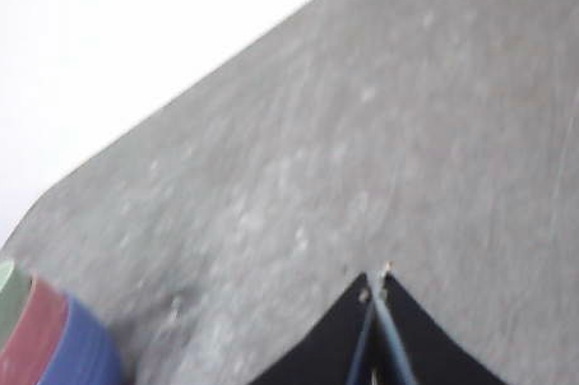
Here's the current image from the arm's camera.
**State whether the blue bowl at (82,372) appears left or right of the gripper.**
left

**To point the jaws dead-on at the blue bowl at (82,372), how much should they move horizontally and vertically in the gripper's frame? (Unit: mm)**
left 173mm, down 160mm

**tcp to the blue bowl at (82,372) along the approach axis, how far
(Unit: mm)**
approximately 162mm

